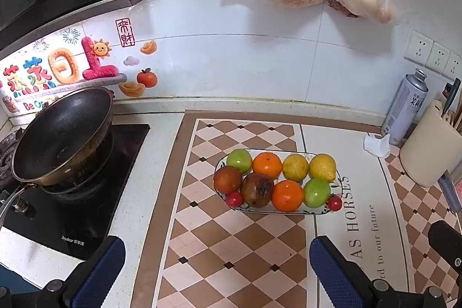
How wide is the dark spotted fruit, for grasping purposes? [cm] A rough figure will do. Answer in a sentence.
I'd put it at 6 centimeters.
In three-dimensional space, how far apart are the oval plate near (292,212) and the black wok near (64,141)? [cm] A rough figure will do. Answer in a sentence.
It comes to 59 centimeters.
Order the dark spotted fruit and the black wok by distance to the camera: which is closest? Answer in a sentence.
The dark spotted fruit is in front.
